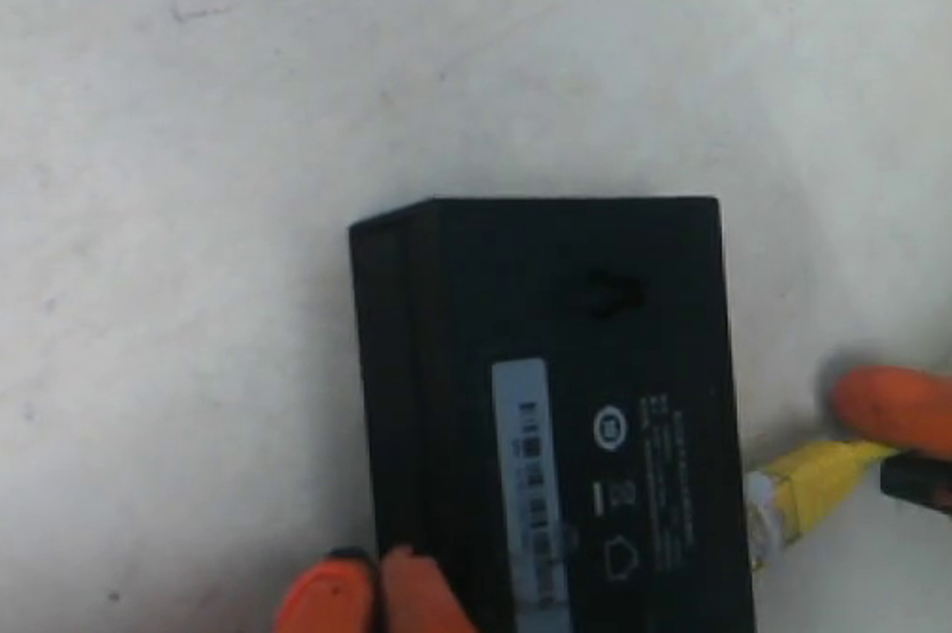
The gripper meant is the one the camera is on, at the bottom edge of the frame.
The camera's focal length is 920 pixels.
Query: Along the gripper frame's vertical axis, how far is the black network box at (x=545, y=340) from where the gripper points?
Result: up by 32 mm
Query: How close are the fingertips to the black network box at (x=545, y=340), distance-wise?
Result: 42 mm
